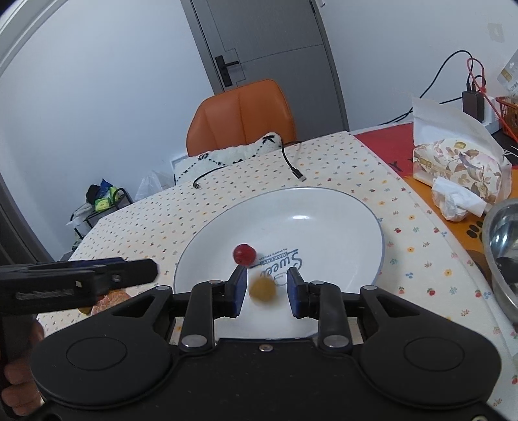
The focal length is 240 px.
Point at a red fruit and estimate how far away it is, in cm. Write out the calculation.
Location: (245, 255)
Opposite edges: (234, 248), (253, 261)
Size in the image = √((253 - 234)² + (261 - 248)²) = 23 px
Real size ≈ 2.5 cm
Depth = focal length × real size / size in the image = 240 × 2.5 / 23 = 26.1 cm
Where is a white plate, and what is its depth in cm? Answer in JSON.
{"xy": [324, 233], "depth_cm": 26.1}
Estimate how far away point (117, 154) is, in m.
1.663
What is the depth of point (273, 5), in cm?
121.8
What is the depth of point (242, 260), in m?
0.255
